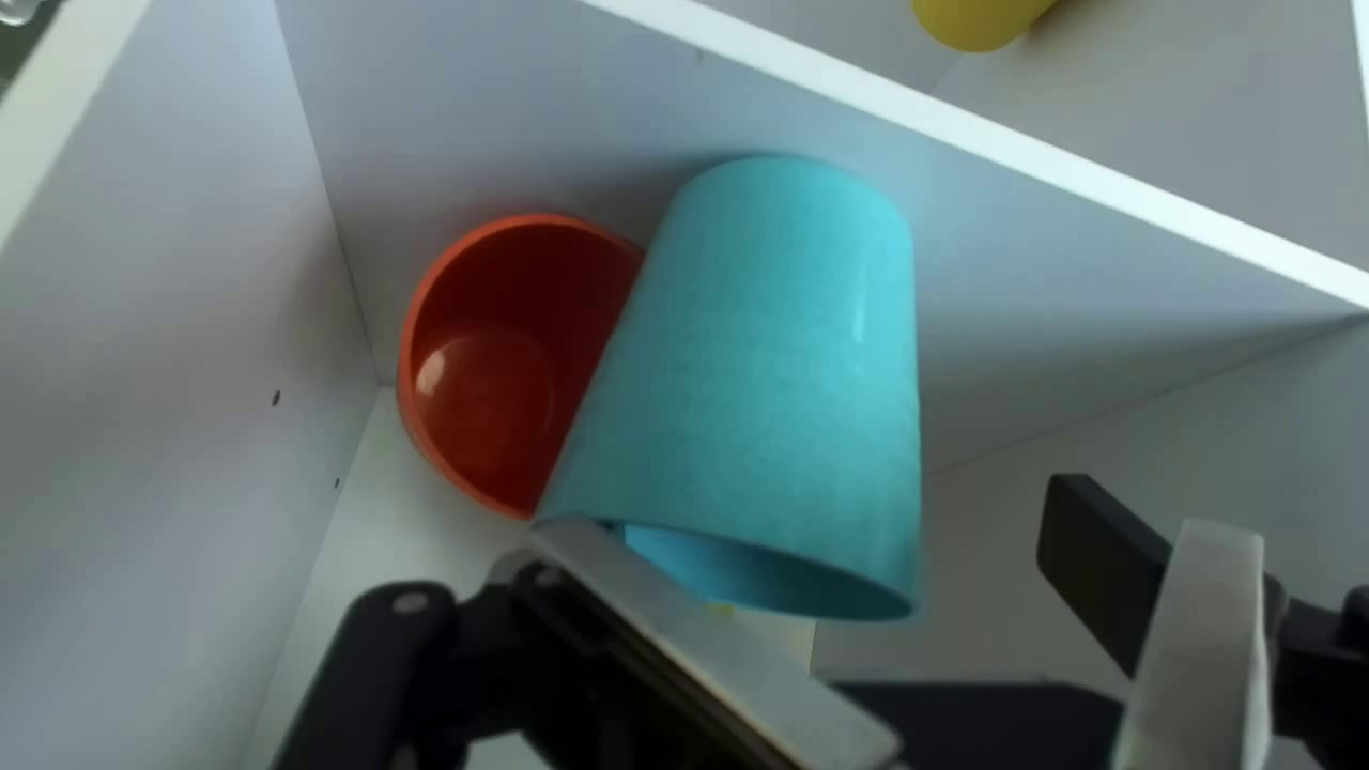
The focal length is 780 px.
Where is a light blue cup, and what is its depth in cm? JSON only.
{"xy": [739, 450], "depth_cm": 13.2}
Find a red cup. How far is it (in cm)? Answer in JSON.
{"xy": [520, 295], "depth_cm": 23.3}
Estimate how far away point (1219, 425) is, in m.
0.207
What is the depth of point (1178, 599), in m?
0.101
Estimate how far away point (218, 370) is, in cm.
17.9
